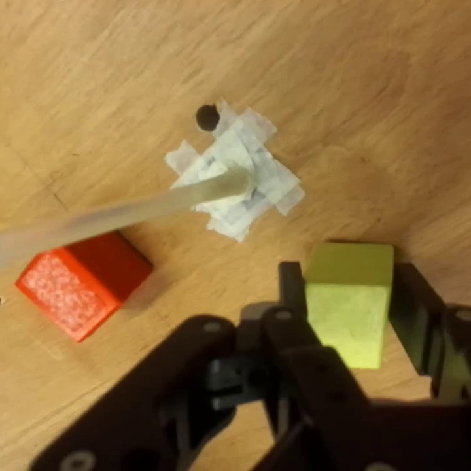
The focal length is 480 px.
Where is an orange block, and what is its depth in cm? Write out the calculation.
Location: (80, 279)
Edges: (46, 314), (121, 236)
Span in pixels = sqrt((121 - 46)^2 + (314 - 236)^2) = 108 px
True span ≈ 4.4 cm
Depth = focal length * true span / span in pixels = 480 * 4.4 / 108 = 19.6 cm
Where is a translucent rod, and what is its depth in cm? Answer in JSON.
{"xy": [4, 246], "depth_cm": 9.8}
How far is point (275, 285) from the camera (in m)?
0.197
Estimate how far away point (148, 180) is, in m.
0.192
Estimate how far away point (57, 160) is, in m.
0.200
